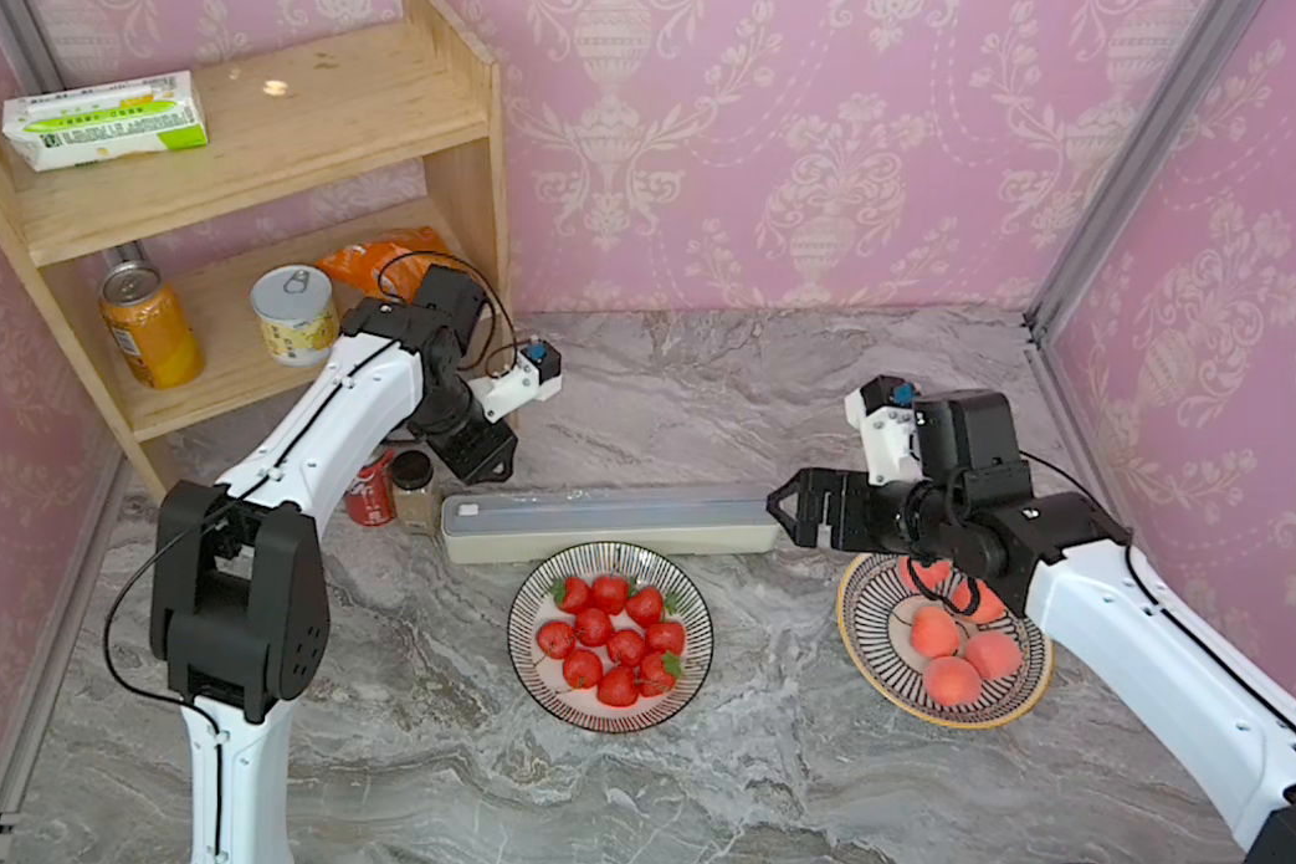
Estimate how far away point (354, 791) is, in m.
0.85
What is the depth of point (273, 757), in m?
0.61
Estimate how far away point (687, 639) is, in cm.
92.2
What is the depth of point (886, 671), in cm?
91.1
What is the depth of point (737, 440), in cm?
110.4
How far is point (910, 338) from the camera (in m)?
1.22
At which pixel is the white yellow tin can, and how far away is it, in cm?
(293, 306), 86.4 cm
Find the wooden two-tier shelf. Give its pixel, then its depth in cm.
(206, 244), 117.0 cm
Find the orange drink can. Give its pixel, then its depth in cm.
(148, 321), 80.1 cm
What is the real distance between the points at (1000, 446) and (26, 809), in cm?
89.1
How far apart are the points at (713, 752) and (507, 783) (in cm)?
19.6
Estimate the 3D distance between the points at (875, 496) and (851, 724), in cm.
27.1
